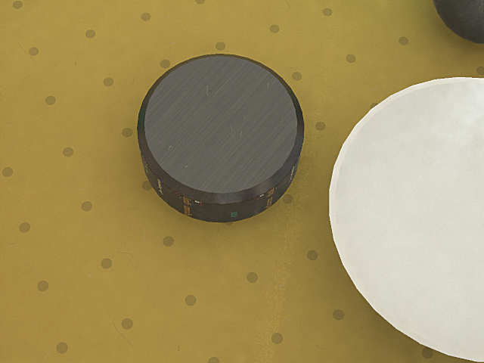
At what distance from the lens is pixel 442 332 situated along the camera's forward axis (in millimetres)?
408

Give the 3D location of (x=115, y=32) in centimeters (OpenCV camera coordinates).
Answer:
(-7.3, -8.5, 48.7)

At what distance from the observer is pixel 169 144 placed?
0.423 metres

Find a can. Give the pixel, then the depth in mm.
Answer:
[220, 137], 425 mm

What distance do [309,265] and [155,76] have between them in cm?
13.8

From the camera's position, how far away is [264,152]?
422mm

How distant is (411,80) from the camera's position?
0.481 meters

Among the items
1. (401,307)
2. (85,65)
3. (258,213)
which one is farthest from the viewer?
(85,65)

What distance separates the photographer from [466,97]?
442 millimetres

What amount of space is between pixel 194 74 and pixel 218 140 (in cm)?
3.9

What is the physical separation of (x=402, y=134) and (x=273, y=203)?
0.077 metres

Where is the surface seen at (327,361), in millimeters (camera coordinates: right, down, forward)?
(42, 89, 418)

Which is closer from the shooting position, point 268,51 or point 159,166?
point 159,166

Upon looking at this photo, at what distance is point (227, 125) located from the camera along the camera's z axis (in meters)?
0.428

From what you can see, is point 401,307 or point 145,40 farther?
point 145,40

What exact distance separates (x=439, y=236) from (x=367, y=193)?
4.4 cm

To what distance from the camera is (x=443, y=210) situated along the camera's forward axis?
447mm

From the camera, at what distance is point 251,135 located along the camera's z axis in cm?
42.6
